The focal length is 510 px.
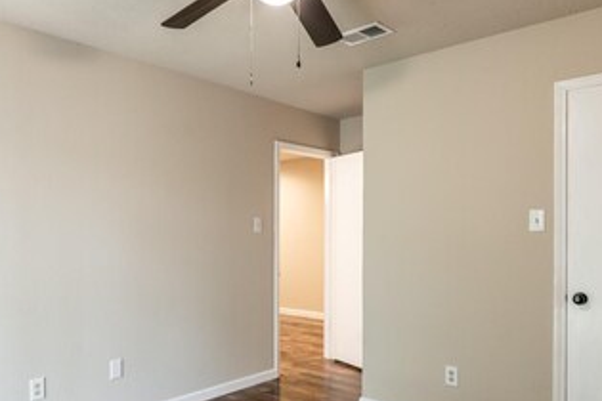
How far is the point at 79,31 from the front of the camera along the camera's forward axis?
3000 mm

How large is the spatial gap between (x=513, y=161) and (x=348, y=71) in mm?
1343

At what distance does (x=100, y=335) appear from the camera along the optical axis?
3163mm

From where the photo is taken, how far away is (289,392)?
4.01 meters

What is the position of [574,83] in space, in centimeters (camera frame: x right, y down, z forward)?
(146, -62, 290)

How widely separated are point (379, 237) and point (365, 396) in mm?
1151

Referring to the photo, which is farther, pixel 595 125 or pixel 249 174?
pixel 249 174

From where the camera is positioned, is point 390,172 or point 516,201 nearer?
point 516,201

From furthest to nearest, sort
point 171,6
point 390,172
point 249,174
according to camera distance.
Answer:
point 249,174
point 390,172
point 171,6

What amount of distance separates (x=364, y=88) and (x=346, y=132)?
4.85ft

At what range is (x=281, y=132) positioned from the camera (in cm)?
459

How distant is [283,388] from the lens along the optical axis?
4109 millimetres

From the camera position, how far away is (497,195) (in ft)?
10.3

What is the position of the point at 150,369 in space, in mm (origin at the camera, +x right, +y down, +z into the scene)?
(-1063, 1192, 3427)

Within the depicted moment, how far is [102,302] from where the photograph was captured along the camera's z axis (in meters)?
3.20

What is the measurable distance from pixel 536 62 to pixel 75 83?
2718mm

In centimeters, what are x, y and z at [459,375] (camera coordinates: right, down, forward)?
(99, 111, 318)

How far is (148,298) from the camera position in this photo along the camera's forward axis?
3.46m

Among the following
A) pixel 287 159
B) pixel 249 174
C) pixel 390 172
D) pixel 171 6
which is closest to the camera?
pixel 171 6

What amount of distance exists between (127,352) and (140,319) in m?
0.23

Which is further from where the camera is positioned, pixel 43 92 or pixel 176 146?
pixel 176 146

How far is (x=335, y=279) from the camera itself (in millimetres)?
4937

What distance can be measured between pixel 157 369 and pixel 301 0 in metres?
2.64
